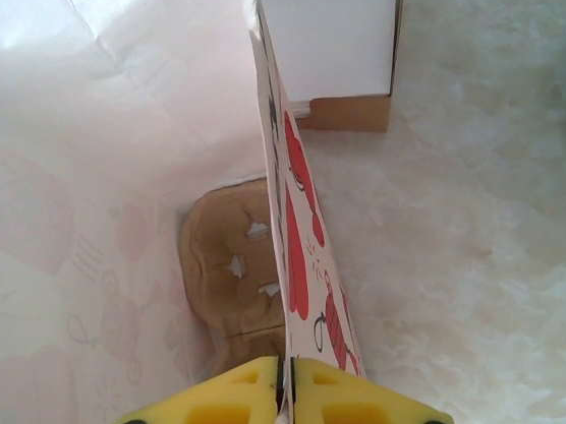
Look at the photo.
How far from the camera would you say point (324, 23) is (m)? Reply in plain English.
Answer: 0.34 metres from the camera.
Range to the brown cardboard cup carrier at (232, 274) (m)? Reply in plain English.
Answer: The depth is 0.30 metres.
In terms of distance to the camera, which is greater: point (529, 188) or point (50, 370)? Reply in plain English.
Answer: Probably point (529, 188).
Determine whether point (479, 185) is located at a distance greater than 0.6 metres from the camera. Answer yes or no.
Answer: no
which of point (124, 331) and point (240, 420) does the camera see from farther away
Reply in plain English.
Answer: Point (124, 331) is deeper.
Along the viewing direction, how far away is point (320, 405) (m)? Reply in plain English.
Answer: The camera is 0.07 metres from point (320, 405).
